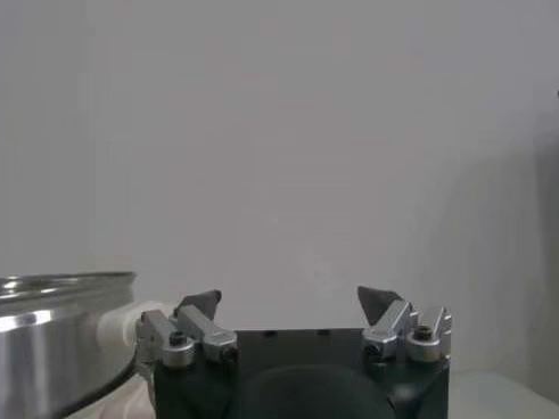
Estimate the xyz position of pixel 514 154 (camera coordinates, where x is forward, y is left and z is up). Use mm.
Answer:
(638, -401, 94)

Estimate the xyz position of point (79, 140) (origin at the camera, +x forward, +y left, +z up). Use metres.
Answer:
(0.617, 0.331, 0.113)

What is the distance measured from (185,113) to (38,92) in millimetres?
247

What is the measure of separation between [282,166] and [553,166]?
1.525 ft

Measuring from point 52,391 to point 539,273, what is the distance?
69.3 cm

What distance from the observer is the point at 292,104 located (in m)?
0.64

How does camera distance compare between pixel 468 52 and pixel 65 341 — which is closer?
pixel 65 341

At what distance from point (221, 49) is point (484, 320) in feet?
2.08

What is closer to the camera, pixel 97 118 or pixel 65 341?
pixel 65 341

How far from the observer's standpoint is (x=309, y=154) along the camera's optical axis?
63.2 centimetres

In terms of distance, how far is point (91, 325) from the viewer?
9.14 inches

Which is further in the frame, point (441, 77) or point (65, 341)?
point (441, 77)

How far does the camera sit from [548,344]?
1.975 ft

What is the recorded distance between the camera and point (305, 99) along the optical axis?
64.2cm

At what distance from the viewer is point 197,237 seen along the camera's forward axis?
0.61 m

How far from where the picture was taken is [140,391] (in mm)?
256

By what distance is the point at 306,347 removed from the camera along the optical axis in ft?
0.52

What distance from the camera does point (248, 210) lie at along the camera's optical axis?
2.025 feet

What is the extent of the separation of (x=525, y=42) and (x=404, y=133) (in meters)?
0.28

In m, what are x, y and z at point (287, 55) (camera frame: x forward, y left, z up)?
(0.655, -0.013, 0.267)

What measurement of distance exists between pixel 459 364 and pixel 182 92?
63.7cm
